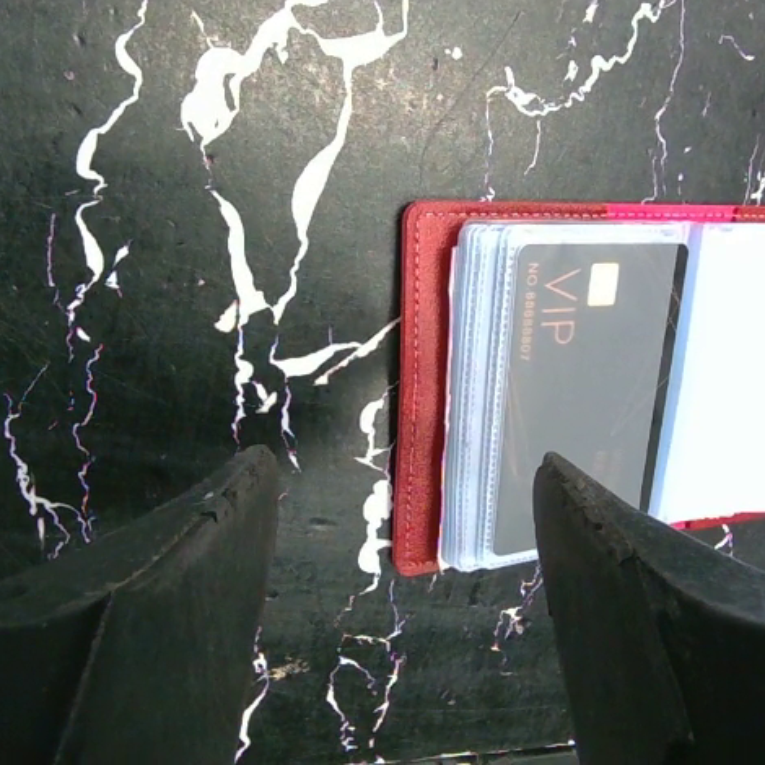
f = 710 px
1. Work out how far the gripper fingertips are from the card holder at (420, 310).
0.05 meters
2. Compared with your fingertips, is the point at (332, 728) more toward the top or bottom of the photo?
bottom
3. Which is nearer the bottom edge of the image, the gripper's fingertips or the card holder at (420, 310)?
the gripper's fingertips
